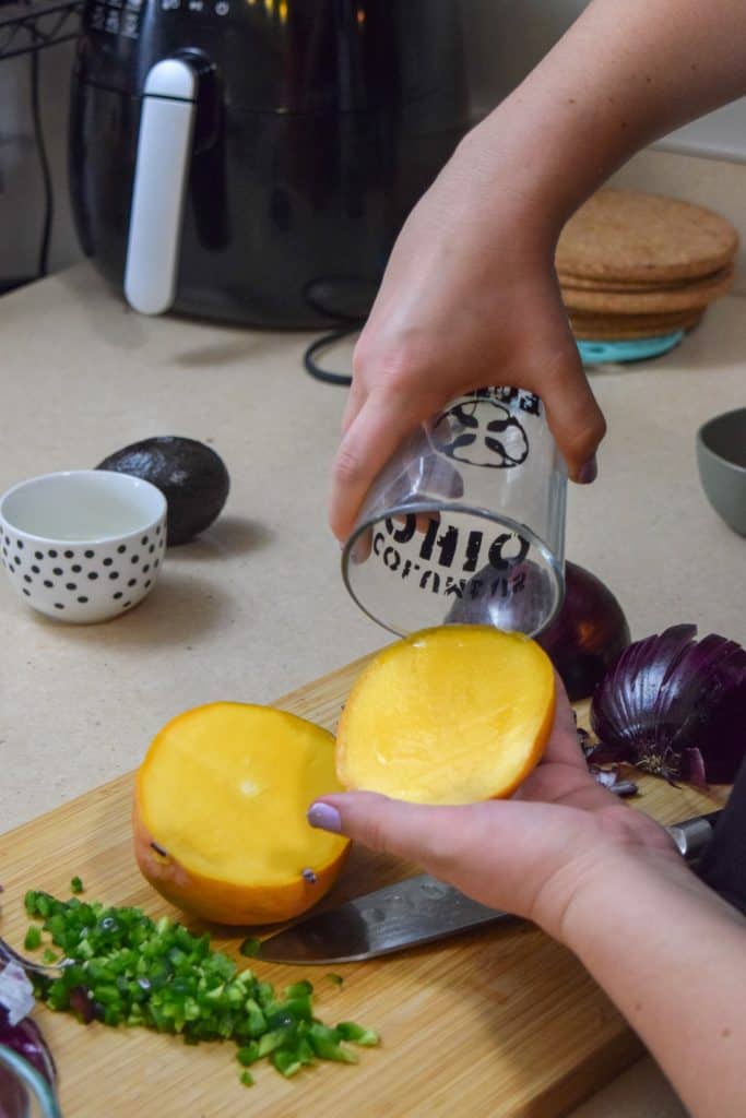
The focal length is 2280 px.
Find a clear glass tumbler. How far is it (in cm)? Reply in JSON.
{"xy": [465, 522], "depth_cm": 92.6}
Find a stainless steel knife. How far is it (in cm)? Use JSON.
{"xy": [416, 913], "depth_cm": 93.2}
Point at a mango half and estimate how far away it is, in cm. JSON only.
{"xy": [236, 813], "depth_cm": 93.5}
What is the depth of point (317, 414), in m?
1.389
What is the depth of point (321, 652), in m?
1.128
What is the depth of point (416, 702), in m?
0.946
